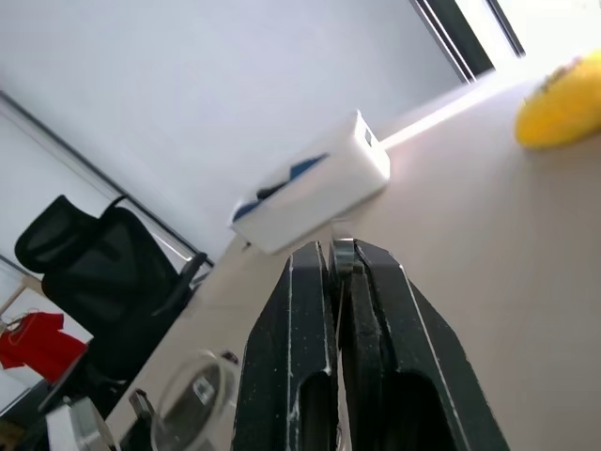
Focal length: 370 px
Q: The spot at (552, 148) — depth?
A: Around 294 millimeters
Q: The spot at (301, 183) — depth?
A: Around 480 millimeters
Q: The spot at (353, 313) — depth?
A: Around 66 millimeters
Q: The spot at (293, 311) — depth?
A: Around 66 millimeters
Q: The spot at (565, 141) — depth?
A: Around 286 millimeters
